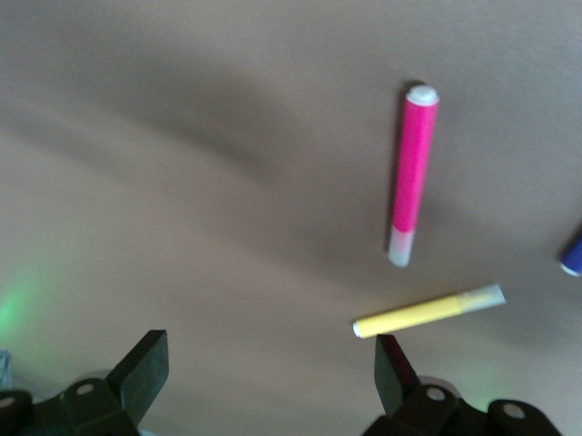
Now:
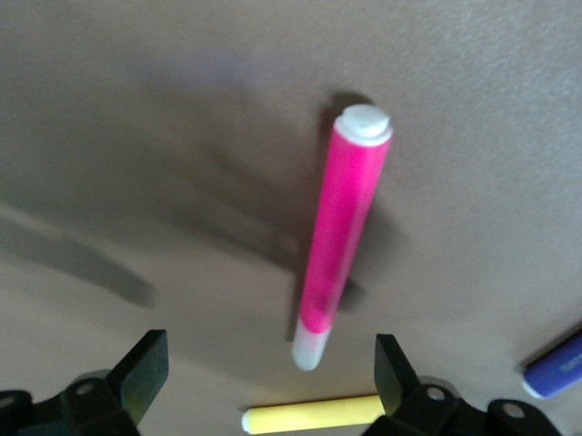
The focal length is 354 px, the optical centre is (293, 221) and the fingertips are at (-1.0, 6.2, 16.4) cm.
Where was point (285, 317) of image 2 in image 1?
[383, 228]
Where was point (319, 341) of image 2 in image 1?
[408, 239]
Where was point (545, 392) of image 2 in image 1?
[580, 269]
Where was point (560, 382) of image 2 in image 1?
out of view
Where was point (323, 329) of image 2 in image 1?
[410, 228]
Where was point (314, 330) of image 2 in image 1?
[404, 229]
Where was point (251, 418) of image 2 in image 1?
[360, 324]
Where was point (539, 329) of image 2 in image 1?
[562, 220]
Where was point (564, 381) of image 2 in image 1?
out of view
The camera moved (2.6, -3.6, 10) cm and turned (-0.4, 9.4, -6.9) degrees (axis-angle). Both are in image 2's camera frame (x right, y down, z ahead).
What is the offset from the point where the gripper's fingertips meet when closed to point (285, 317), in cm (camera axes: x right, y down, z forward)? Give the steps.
Match in image 1: (383, 228)
Lens distortion: small
Without the rotation = (383, 228) rotated by (0.4, -9.4, 6.9) degrees = (322, 232)
Disparity in y = 232 - 317 = -85 px
Pixels from centre = 232 - 221 = 11 px
Depth = (focal length * move down - pixels from centre * move ahead) / disparity = (354 * (-3.6) - 11 * 10) / (-85) = (-1274.4 - 110) / (-85) = -1384.4 / (-85) = 16.3 cm
Right of the camera = (x - centre x) * depth / focal length = (285 - 293) * 16.3 / 354 = -0.4 cm
Down from the camera = (y - centre y) * depth / focal length = (317 - 221) * 16.3 / 354 = 4.4 cm
From the fingertips = (right, down, depth) - fingertips = (-0.4, 4.4, 16.3) - (-1.0, 6.2, 16.4) = (0.6, -1.8, -0.1) cm
Between the fingers? no
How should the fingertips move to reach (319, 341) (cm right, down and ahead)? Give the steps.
Match in image 1: (408, 239)
Lens distortion: small
Without the rotation = (408, 239) rotated by (0.4, -9.4, 6.9) degrees = (344, 246)
Disparity in y = 246 - 341 = -95 px
Pixels from centre = 246 - 221 = 25 px
Depth = (focal length * move down - pixels from centre * move ahead) / disparity = (354 * (-3.6) - 25 * 10) / (-95) = (-1274.4 - 250) / (-95) = -1524.4 / (-95) = 16.0 cm
Right of the camera = (x - centre x) * depth / focal length = (319 - 293) * 16.0 / 354 = 1.2 cm
Down from the camera = (y - centre y) * depth / focal length = (341 - 221) * 16.0 / 354 = 5.4 cm
From the fingertips = (right, down, depth) - fingertips = (1.2, 5.4, 16.0) - (-1.0, 6.2, 16.4) = (2.2, -0.8, -0.4) cm
Between the fingers? maybe
